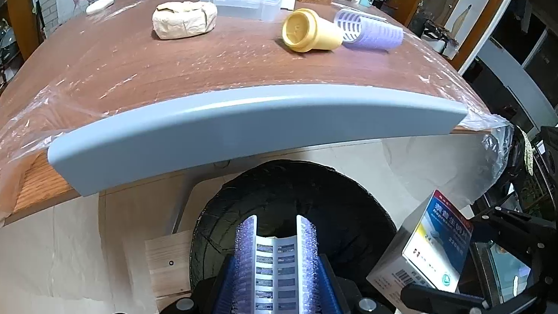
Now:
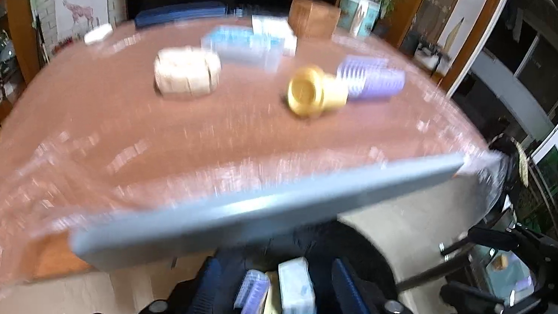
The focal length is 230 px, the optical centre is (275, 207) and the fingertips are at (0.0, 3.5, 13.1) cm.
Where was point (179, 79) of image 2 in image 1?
[176, 21]
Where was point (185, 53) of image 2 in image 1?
[183, 1]
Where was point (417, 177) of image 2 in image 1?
[414, 106]
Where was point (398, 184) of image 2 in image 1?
[392, 106]
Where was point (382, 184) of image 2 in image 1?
[374, 103]
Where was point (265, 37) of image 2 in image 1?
out of view
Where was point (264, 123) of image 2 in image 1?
[257, 57]
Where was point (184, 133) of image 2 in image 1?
[177, 66]
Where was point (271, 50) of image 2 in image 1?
[268, 0]
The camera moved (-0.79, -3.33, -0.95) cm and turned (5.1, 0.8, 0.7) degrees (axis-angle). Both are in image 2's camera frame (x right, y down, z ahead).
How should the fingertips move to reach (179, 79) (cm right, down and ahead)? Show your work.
Match in image 1: (176, 21)
Lens distortion: too large to triangulate
Depth by eye ≈ 14.4 cm
Right of the camera ≈ -7.2 cm
Down from the camera ≈ -9.7 cm
From the fingertips = (right, down, depth) - fingertips = (-7.2, -9.7, 14.4) - (0.0, 3.5, 13.1) = (-7.2, -13.2, 1.3) cm
Would the fingertips close on that exact spot? no
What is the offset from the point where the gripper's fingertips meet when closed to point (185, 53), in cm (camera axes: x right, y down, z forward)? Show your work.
Match in image 1: (183, 1)
Lens distortion: too large to triangulate
Depth by eye ≈ 15.0 cm
Right of the camera ≈ -7.5 cm
Down from the camera ≈ -12.9 cm
From the fingertips = (right, down, depth) - fingertips = (-7.5, -12.9, 15.0) - (0.0, 3.5, 13.1) = (-7.5, -16.4, 1.9) cm
Would the fingertips close on that exact spot? no
